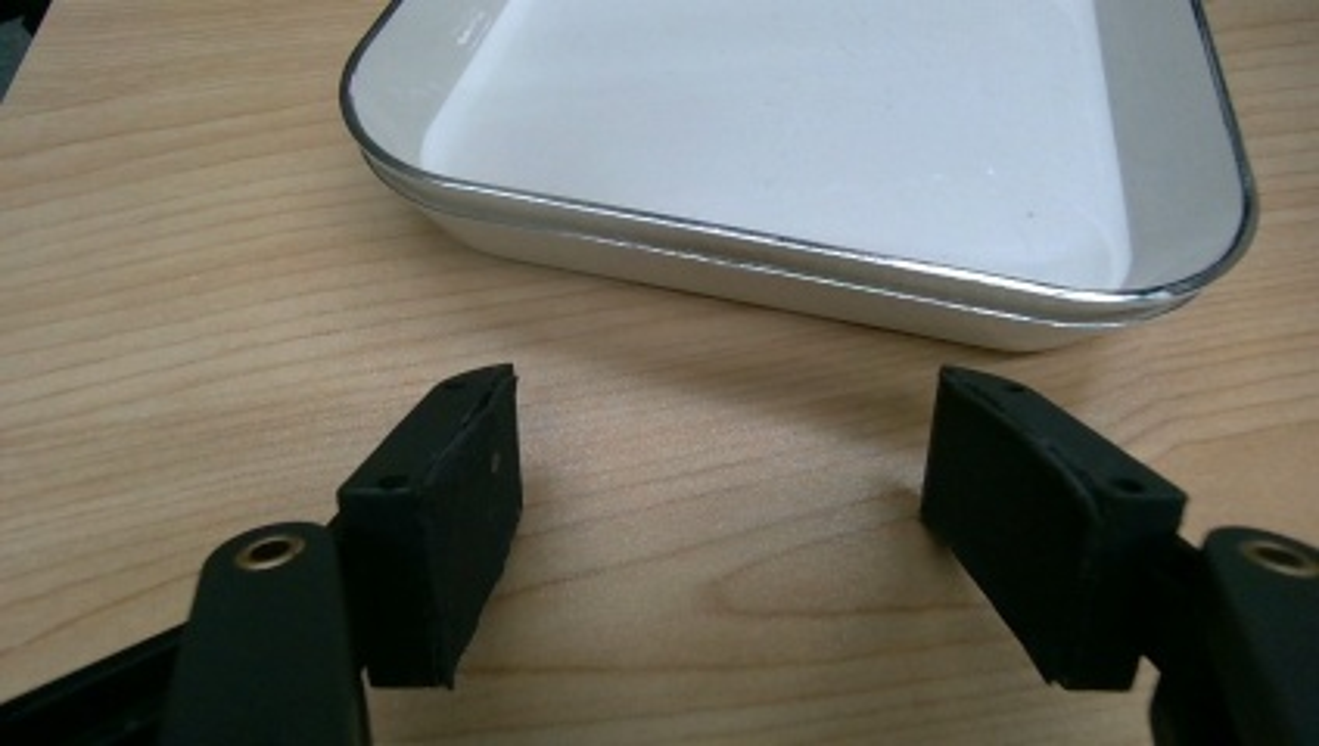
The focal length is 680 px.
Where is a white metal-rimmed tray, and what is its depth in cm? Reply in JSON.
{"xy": [807, 141], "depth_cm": 14.8}
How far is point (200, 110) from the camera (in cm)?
15.9
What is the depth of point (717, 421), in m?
0.12
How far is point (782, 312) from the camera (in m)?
0.13
